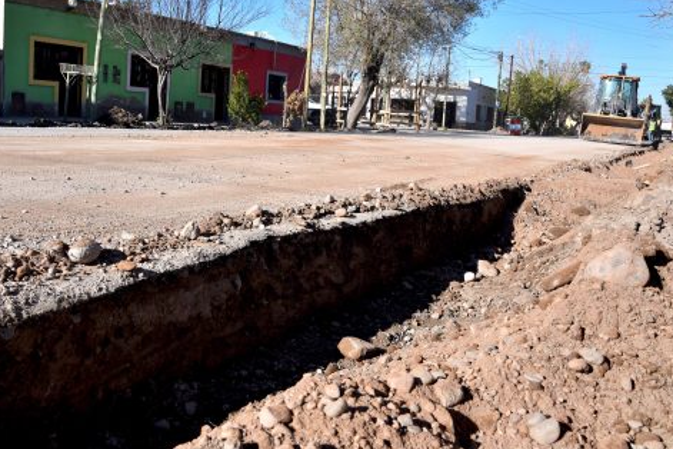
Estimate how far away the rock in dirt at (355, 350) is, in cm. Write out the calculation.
Opposite edges: (337, 344), (379, 353)
Actual size ≈ 24.1 cm
Size in the image = √((379 - 337)² + (353 - 344)²) = 43 px
Focal length ≈ 680 px
Depth = focal length · actual size / size in the image = 680 · 24.1 / 43 = 381.1 cm
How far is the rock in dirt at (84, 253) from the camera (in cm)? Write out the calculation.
Opposite edges: (67, 252), (101, 252)
Actual size ≈ 16.2 cm
Size in the image = 101 - 67 = 34 px
Depth = focal length · actual size / size in the image = 680 · 16.2 / 34 = 324.0 cm
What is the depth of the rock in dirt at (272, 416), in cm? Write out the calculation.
Opposite edges: (257, 416), (292, 416)
Actual size ≈ 12.6 cm
Size in the image = 292 - 257 = 35 px
Depth = focal length · actual size / size in the image = 680 · 12.6 / 35 = 244.8 cm
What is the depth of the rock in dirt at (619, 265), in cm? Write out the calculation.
Opposite edges: (581, 270), (649, 280)
Actual size ≈ 38.2 cm
Size in the image = √((649 - 581)² + (280 - 270)²) = 69 px
Depth = focal length · actual size / size in the image = 680 · 38.2 / 69 = 376.5 cm
